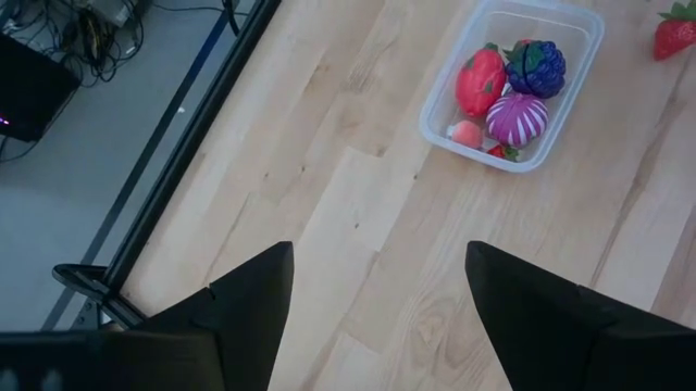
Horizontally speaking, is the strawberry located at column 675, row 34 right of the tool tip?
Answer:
Yes
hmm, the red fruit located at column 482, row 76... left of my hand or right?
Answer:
Right
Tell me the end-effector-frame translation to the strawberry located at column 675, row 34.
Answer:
286 mm right, 88 mm up, 257 mm forward
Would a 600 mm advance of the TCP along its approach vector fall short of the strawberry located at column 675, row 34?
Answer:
No
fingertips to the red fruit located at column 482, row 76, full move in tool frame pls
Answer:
117 mm right, 51 mm up, 267 mm forward
